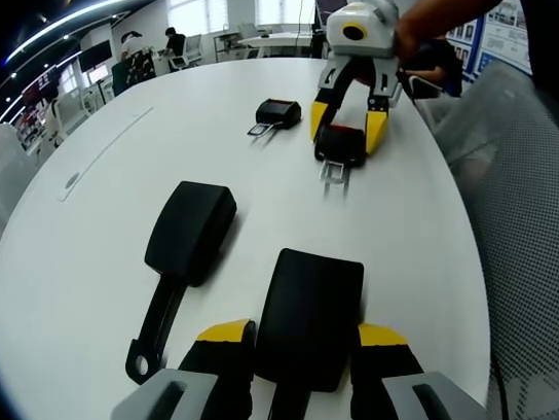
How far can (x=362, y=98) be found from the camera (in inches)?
13.11

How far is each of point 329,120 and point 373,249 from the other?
0.163 meters

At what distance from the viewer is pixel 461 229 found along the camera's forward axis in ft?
0.492

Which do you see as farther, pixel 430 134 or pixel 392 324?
pixel 430 134

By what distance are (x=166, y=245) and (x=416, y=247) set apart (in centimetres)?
18.5

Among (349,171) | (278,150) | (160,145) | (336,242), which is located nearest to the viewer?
(336,242)

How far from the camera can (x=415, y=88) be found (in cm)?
104.5

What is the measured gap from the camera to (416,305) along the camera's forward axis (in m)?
0.116

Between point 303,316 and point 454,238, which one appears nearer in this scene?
point 303,316

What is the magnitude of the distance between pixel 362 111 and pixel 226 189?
254 mm

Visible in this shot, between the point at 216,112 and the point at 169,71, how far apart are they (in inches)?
149.93

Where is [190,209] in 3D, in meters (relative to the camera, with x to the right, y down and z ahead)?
(-0.063, -0.001, 0.146)

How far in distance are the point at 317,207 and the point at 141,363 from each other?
0.181 m

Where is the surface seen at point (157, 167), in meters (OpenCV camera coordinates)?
(-0.150, -0.053, 0.233)

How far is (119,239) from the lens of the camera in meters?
0.167

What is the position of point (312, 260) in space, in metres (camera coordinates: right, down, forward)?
(0.017, 0.026, 0.109)

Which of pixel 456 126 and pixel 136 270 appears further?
pixel 456 126

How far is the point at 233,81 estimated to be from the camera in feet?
1.417

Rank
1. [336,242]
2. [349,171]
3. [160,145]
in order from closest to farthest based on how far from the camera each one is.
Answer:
[336,242], [349,171], [160,145]

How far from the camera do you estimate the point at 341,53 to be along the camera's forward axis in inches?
8.40

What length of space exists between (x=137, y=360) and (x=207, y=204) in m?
0.124

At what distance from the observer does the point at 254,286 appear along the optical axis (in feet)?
0.448

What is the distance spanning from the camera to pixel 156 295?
0.128m
